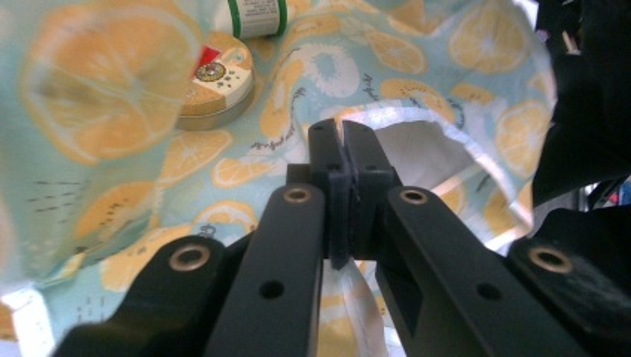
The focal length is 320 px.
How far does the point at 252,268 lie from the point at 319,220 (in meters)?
0.019

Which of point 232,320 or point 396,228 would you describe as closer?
point 232,320

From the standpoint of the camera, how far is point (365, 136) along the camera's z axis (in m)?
0.105

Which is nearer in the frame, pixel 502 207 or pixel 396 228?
pixel 396 228

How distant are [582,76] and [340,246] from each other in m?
0.366

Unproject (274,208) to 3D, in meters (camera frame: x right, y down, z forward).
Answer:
(-0.009, 0.007, 0.073)

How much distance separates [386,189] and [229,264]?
0.144 feet

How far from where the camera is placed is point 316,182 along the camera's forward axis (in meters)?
0.088

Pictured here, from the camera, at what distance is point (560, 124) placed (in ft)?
1.136

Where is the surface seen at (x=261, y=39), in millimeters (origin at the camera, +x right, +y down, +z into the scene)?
(-43, -111, 257)

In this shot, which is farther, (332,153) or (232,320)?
(332,153)

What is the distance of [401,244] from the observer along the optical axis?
0.230ft

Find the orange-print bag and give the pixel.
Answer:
(119, 89)

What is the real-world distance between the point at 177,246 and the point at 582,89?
0.402m

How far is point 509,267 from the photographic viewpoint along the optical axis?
0.199 ft

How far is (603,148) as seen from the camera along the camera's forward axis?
0.343 meters

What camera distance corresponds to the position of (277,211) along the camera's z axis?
7.2 cm

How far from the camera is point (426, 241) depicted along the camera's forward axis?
0.206ft
